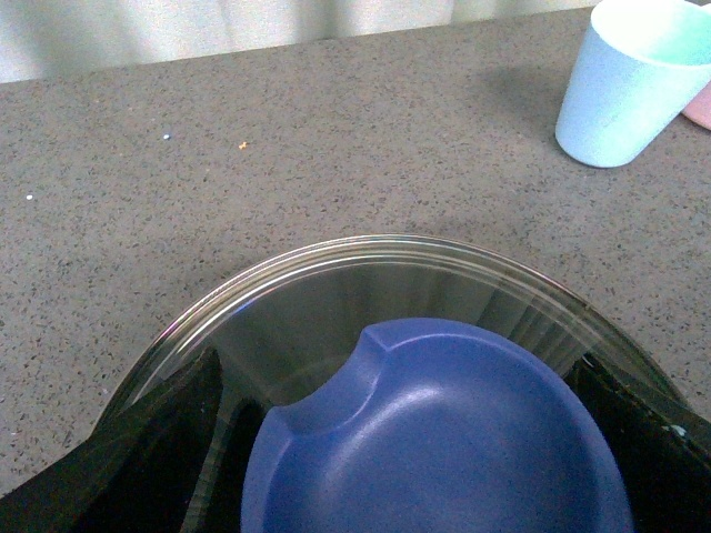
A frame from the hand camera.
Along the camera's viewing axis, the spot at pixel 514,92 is 0.34 m out.
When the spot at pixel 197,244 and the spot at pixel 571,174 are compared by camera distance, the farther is the spot at pixel 571,174.
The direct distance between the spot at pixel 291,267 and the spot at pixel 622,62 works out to 0.22 m.
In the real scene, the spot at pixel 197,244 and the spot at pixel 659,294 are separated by 0.26 m, point to point.
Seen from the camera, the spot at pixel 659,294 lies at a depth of 0.24 m.
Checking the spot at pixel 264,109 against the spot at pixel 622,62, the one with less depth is the spot at pixel 622,62.
